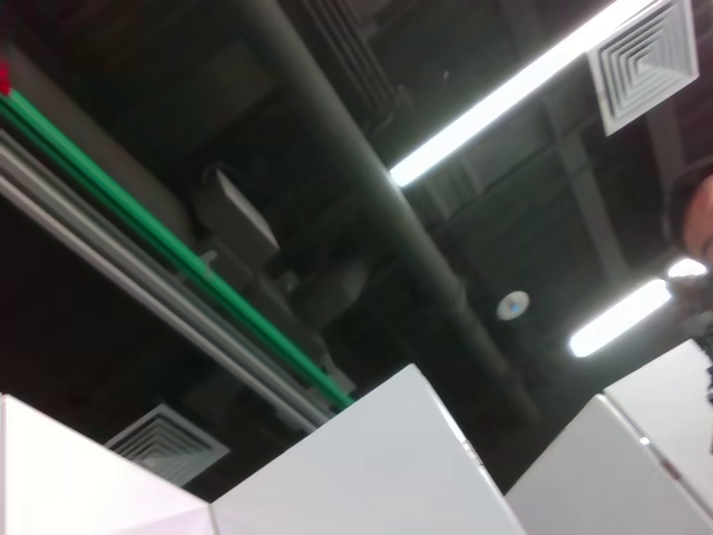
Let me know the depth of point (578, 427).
58.3 in
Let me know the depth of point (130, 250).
87.1 in
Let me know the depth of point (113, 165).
88.6 in
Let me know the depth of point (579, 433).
58.0 in
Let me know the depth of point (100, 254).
84.4 in
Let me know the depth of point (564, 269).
172.1 in
